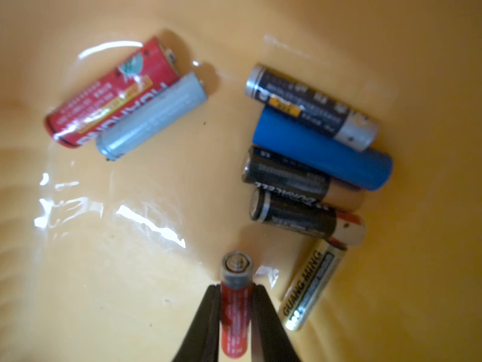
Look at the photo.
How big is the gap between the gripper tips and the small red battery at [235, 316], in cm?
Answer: 0.8 cm
